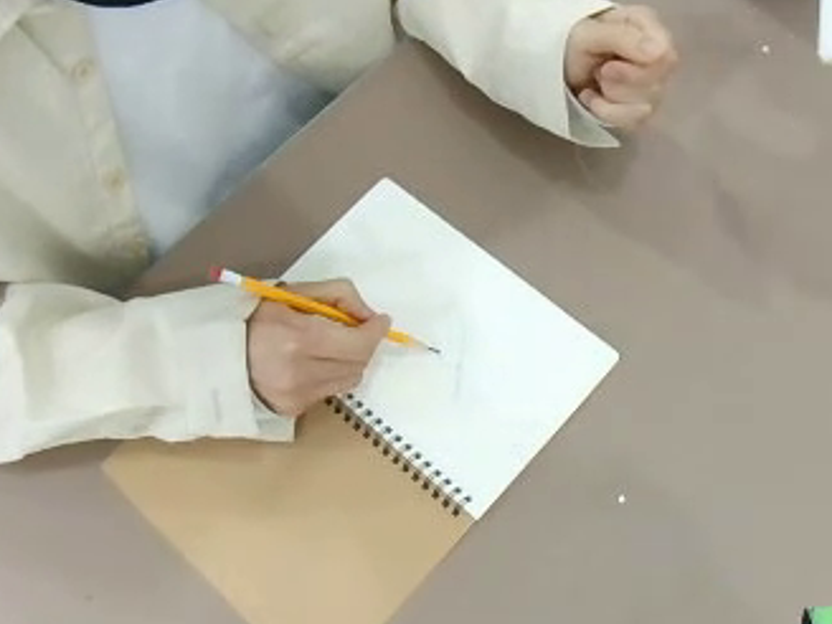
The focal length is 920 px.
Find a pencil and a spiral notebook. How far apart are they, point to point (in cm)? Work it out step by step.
Pencil: at (257, 287), depth ≈ 50.9 cm
Spiral notebook: at (320, 528), depth ≈ 55.6 cm
Offset across the image ≈ 14.7 cm
Depth offset = 55.6 − 50.9 = 4.7 cm
Straight-line distance = √(offset across the image² + depth offset²) = √(14.7² + 4.7²) = 15.4 cm
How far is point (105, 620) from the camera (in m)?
0.54
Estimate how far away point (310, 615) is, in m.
0.54
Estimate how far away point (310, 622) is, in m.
0.54
